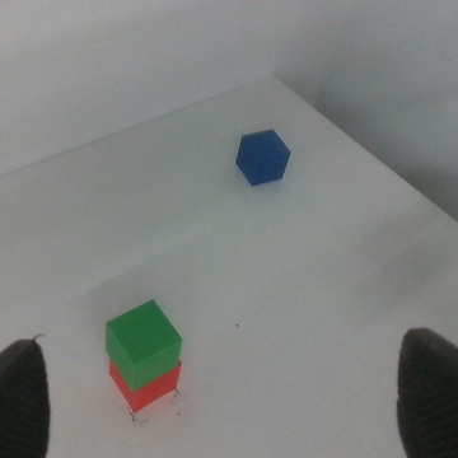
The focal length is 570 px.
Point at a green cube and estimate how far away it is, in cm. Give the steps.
Pixel: (143, 339)
Opposite edges: (125, 313), (161, 374)
Size in the image = sqrt((161 - 125)^2 + (374 - 313)^2) = 71 px
Real size: about 6.7 cm
Depth = focal length * real size / size in the image = 570 * 6.7 / 71 = 53.8 cm
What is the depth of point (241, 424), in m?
0.570
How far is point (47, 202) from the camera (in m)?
0.733
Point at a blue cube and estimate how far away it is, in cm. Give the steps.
Pixel: (263, 153)
Opposite edges: (237, 163), (289, 150)
Size in the image = sqrt((289 - 237)^2 + (163 - 150)^2) = 54 px
Real size: about 7.6 cm
Depth = focal length * real size / size in the image = 570 * 7.6 / 54 = 80.2 cm
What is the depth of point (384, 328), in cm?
65.9
